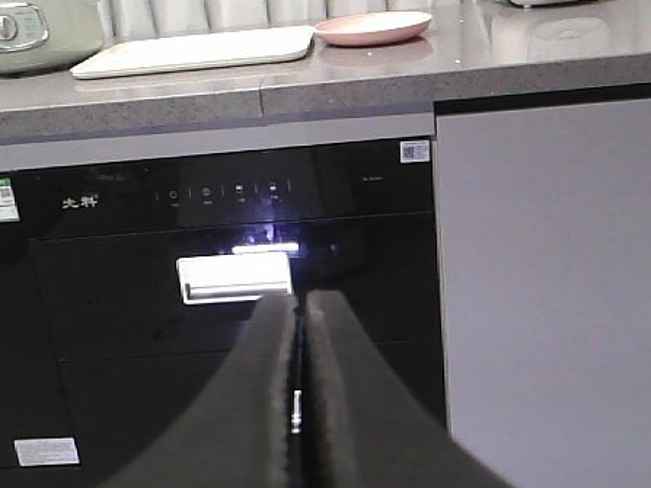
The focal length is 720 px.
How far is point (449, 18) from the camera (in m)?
1.34
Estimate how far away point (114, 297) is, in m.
1.08
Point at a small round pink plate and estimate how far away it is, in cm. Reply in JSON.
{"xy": [358, 35], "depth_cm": 112.2}
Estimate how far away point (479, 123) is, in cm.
95.6
